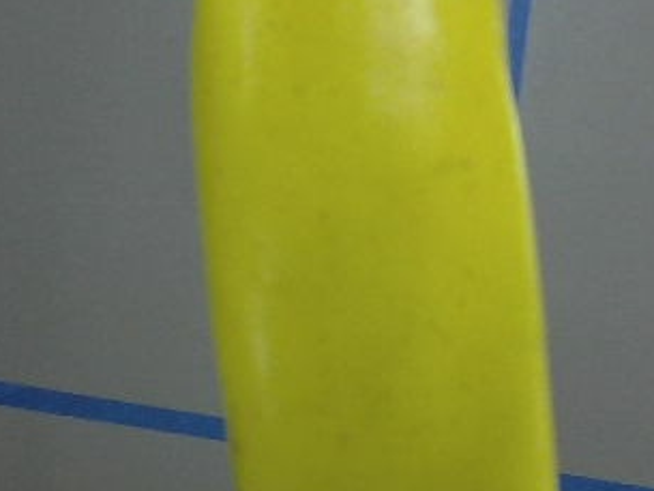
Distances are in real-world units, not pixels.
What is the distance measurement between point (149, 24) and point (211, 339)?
5.91 inches

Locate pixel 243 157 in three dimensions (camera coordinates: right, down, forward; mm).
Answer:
(-9, -9, 106)

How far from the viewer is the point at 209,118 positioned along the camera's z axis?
0.361 feet

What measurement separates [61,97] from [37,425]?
14.6cm

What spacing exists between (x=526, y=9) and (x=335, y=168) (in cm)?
41.0

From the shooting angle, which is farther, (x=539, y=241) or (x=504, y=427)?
(x=539, y=241)

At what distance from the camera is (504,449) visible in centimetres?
10.6

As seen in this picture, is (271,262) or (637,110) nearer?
(271,262)

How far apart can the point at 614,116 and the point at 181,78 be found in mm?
211

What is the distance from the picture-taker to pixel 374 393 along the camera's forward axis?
0.10 m

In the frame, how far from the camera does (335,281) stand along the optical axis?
102 millimetres

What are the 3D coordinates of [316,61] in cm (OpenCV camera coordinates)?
(-0.1, -1.9, 10.3)

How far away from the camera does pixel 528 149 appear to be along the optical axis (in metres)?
0.47

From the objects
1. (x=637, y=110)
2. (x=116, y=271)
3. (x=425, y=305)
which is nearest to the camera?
(x=425, y=305)

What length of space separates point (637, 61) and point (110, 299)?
11.02 inches

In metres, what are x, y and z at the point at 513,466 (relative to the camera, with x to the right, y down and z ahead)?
(0.020, 0.024, 0.107)

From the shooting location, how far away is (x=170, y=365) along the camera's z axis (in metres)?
0.44

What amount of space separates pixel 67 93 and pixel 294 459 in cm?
37.5

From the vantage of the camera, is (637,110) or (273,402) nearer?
(273,402)

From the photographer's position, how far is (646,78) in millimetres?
487

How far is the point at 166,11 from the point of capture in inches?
18.19

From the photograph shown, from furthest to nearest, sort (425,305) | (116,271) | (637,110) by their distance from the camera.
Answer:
(637,110)
(116,271)
(425,305)

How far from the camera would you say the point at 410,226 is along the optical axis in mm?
101
